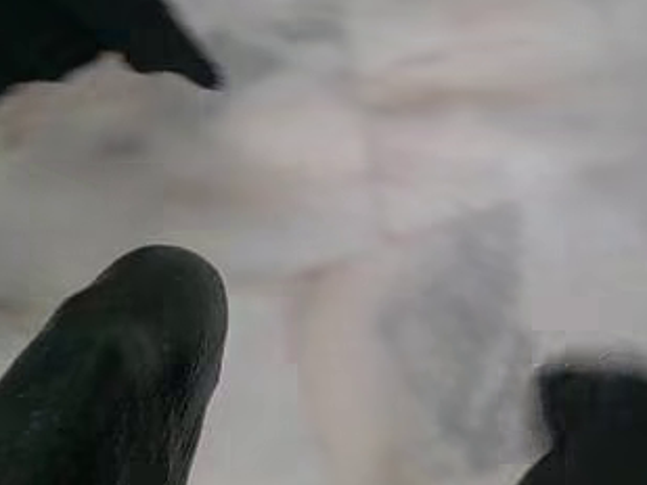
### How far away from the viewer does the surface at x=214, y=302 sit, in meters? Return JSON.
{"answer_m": 0.101}

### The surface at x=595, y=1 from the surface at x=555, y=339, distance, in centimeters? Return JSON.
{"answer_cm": 36.1}

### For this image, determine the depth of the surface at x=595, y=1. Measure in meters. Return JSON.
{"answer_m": 0.846}

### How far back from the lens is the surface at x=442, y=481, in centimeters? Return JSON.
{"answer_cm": 73.6}

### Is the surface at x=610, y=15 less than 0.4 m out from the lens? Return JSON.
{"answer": false}

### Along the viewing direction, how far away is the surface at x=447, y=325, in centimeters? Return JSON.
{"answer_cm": 78.6}

